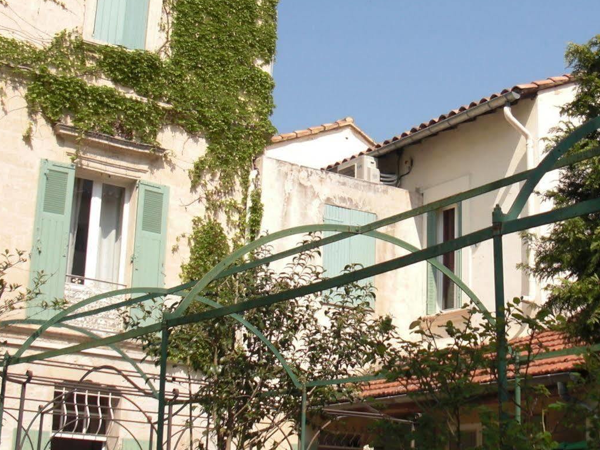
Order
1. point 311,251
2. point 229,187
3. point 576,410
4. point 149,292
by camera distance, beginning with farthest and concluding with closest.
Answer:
point 229,187 > point 311,251 > point 149,292 > point 576,410

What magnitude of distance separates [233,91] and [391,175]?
3.82 metres

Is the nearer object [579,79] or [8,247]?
[579,79]

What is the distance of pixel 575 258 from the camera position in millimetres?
9826

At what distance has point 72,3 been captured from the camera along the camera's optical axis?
1486 centimetres

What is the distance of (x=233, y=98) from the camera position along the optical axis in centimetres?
1576

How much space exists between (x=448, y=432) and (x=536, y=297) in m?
11.3

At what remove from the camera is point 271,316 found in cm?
943

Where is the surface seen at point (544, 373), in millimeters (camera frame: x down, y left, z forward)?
(1614, -2662, 11654)

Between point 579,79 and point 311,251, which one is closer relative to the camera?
point 579,79

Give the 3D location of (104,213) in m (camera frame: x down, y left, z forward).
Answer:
(-0.16, 2.64, 14.91)

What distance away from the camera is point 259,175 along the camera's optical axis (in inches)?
627

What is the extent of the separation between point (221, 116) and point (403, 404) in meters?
4.81

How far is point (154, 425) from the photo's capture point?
13346mm

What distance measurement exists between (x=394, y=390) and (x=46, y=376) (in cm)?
440

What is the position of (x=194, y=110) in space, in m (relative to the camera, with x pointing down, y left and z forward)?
(-1.63, 1.49, 15.39)

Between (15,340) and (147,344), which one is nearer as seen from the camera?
(147,344)

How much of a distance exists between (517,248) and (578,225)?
5.83m

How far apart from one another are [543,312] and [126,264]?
32.4 ft

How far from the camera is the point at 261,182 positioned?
15.9 meters

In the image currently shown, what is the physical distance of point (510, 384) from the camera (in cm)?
512

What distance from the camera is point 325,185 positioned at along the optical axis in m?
16.8

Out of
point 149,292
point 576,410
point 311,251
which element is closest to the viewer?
point 576,410
